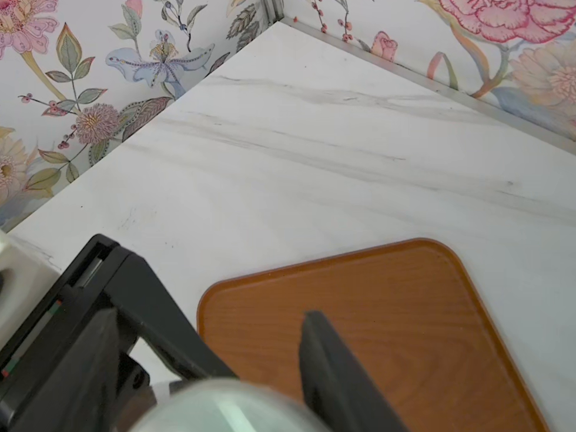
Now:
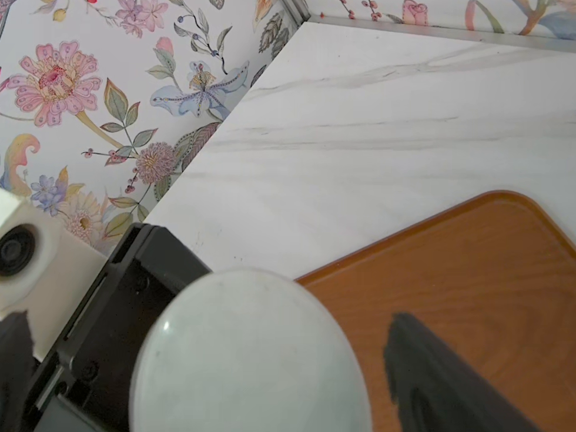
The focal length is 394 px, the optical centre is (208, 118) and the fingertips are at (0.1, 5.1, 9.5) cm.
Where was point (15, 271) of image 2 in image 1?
out of view
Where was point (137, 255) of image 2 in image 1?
[107, 287]
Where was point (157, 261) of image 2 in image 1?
[128, 299]
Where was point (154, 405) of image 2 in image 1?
out of view
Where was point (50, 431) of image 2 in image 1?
out of view
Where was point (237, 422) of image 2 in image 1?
out of view
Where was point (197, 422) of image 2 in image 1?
out of view
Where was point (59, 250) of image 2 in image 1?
[28, 293]
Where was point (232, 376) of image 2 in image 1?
out of view
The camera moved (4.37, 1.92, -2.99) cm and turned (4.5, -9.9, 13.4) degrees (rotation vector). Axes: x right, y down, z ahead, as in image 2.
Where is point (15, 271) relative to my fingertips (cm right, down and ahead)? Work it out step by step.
Match in image 1: out of view, so can't triangulate
Depth by eye ≈ 14.9 cm
Right of the camera ≈ -7.3 cm
Down from the camera ≈ 5.4 cm
Offset = (right, down, depth) − fingertips = (-7.3, 5.4, 14.9) − (0.1, 5.1, 9.5) = (-7.4, 0.3, 5.4) cm
Would the fingertips close on that exact spot? no
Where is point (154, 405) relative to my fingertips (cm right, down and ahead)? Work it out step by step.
Match in image 1: out of view, so can't triangulate
Depth by eye ≈ 8.3 cm
Right of the camera ≈ -1.2 cm
Down from the camera ≈ 5.7 cm
Offset = (right, down, depth) − fingertips = (-1.2, 5.7, 8.3) − (0.1, 5.1, 9.5) = (-1.3, 0.6, -1.2) cm
Would the fingertips close on that exact spot? yes
